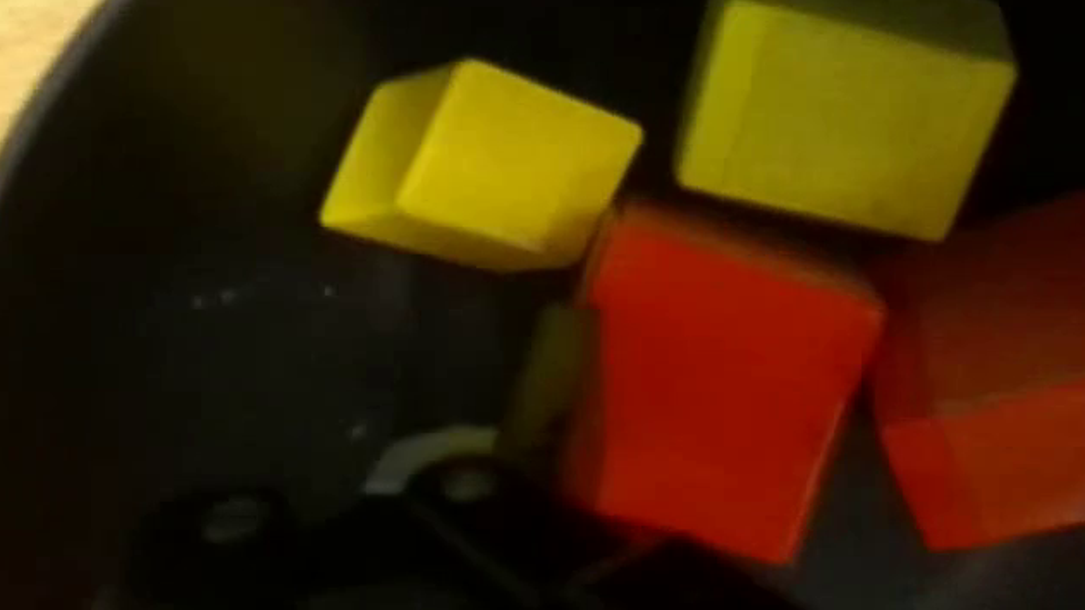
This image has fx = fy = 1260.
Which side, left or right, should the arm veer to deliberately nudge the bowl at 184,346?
left

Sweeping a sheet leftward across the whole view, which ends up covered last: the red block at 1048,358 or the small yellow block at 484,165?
the small yellow block

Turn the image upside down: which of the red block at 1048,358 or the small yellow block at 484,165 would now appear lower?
the small yellow block

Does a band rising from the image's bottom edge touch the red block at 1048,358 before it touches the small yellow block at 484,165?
yes

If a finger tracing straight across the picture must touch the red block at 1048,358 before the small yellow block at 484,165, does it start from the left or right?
right

